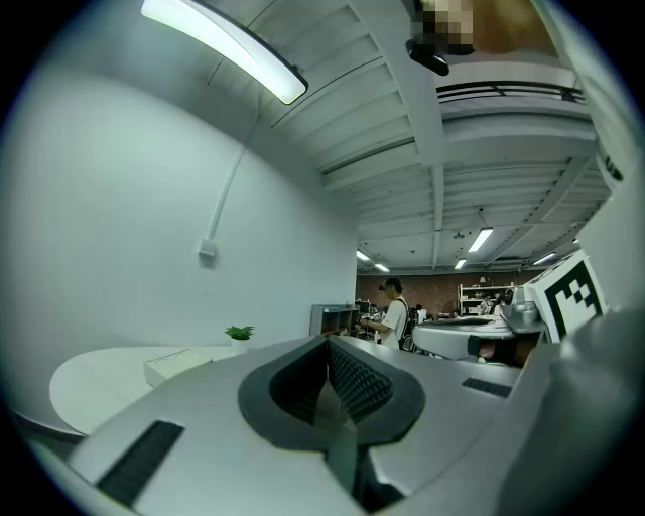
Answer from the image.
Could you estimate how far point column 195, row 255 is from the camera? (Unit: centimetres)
Around 72.9 centimetres
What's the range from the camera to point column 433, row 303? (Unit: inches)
Around 151.4 inches
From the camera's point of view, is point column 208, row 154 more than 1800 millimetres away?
No
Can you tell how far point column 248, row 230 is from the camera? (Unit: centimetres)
Around 101.5 centimetres
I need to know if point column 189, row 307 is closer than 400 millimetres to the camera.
No
